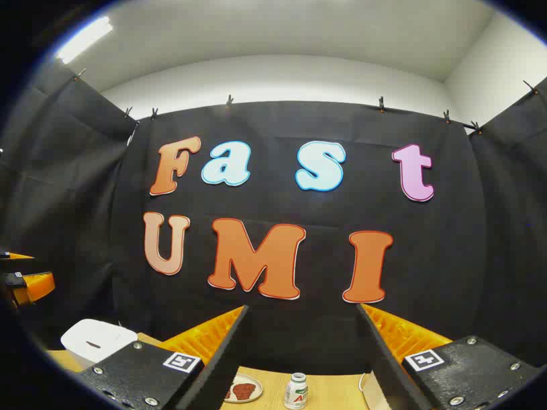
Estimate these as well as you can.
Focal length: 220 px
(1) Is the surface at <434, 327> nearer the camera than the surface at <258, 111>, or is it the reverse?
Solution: the surface at <434, 327>
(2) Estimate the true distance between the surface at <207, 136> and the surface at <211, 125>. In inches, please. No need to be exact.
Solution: about 3 inches
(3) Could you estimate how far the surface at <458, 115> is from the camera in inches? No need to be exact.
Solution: about 49 inches
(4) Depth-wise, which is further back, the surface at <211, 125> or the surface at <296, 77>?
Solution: the surface at <296, 77>
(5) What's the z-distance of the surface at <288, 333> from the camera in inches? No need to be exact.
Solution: about 26 inches
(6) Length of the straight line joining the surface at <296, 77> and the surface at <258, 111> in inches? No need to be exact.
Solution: about 38 inches
